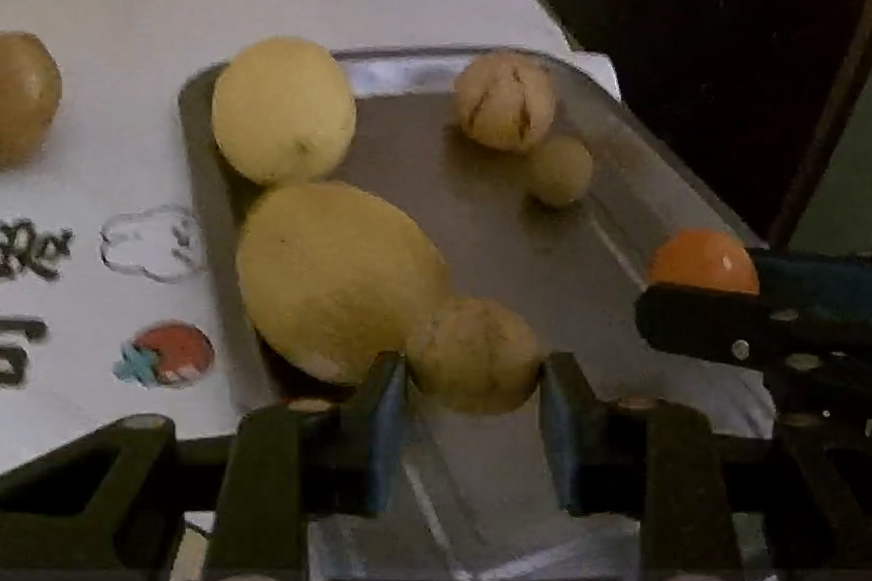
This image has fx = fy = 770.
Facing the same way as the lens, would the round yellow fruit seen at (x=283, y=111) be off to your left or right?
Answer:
left
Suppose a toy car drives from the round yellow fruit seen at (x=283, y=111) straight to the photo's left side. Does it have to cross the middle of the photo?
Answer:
no
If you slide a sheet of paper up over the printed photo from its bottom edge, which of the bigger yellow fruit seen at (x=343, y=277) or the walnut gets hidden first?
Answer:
the bigger yellow fruit
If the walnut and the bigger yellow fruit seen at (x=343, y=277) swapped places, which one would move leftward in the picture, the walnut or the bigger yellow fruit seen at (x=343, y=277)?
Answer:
the walnut
